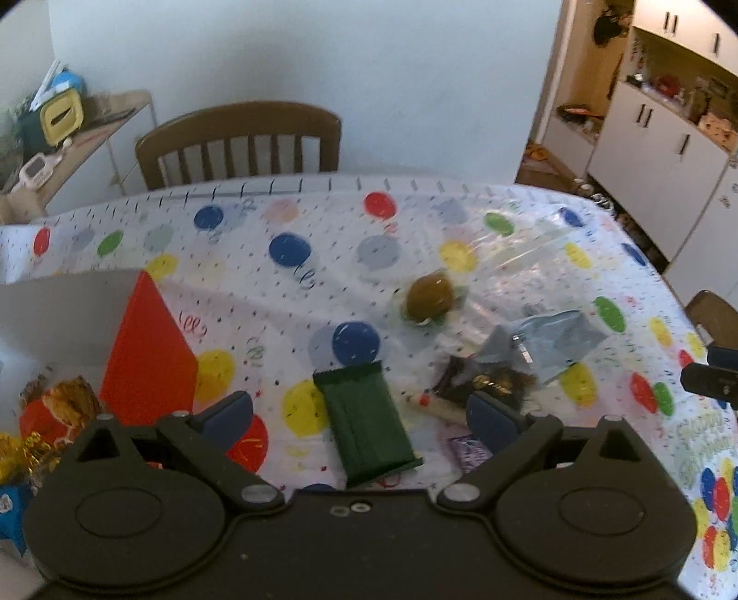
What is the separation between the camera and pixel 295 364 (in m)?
0.263

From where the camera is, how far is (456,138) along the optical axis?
3.389ft

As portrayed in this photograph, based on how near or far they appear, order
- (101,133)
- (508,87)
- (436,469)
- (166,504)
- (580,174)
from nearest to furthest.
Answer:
1. (166,504)
2. (436,469)
3. (101,133)
4. (508,87)
5. (580,174)

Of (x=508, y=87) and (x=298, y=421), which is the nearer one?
(x=298, y=421)

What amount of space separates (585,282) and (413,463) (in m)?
0.303

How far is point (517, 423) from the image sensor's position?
0.317ft

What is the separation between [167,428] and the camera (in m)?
0.081

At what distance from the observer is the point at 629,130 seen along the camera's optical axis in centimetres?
145.2

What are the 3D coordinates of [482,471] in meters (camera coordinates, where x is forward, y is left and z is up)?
(0.065, -0.025, -0.034)

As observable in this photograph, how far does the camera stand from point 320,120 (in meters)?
0.597

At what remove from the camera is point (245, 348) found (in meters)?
0.269

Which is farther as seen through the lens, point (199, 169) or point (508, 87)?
point (508, 87)

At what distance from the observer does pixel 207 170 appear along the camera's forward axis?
677 millimetres

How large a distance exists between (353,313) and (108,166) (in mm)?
751

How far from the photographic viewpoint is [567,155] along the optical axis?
2.128 meters

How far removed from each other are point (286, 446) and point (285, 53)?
99.3 cm

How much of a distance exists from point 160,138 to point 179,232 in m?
0.392

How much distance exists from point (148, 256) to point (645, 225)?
93.75 inches

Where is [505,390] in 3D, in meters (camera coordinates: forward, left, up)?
(0.221, -0.099, -0.053)

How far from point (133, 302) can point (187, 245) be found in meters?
0.212

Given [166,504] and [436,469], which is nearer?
[166,504]

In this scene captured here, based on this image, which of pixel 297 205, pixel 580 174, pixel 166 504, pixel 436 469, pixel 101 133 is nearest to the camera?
pixel 166 504

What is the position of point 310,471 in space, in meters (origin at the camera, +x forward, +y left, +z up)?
(0.211, 0.035, -0.104)
